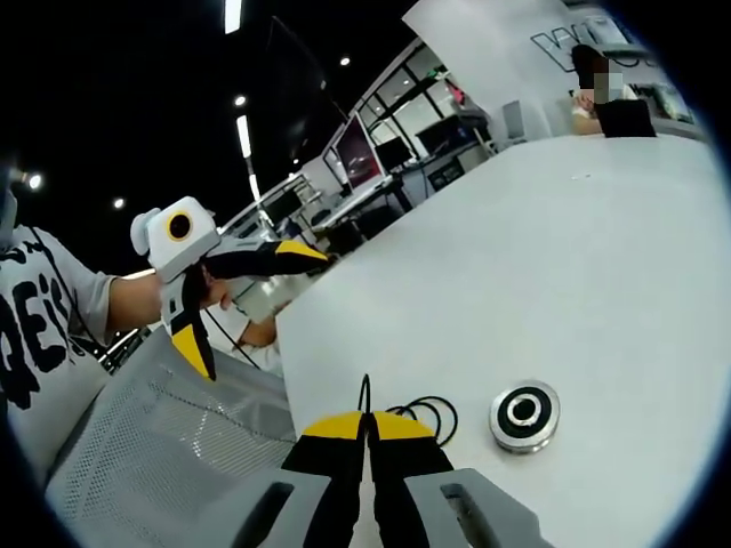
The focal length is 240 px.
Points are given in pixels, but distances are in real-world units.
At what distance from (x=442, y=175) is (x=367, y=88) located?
237.9 centimetres

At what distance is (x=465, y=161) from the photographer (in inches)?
73.94

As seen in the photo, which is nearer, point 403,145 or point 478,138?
point 478,138

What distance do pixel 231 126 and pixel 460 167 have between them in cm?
266.0

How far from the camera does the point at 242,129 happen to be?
208.3 cm

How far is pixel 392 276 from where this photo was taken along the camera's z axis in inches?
14.95

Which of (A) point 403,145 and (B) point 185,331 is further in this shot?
(A) point 403,145

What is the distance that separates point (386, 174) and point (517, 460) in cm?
71.8

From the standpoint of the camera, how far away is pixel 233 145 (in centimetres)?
248.7

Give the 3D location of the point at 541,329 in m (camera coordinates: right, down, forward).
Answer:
(0.136, 0.030, 0.150)

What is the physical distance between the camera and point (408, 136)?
3327 millimetres

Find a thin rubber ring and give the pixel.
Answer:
(366, 394)

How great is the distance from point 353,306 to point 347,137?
0.660 meters

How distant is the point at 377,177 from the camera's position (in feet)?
2.229

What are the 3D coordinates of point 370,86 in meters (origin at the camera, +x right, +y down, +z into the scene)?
(0.044, -3.130, 2.685)

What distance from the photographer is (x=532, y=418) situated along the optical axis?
9.1cm

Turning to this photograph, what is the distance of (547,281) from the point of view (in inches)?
7.14

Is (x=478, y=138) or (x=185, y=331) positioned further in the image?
(x=478, y=138)
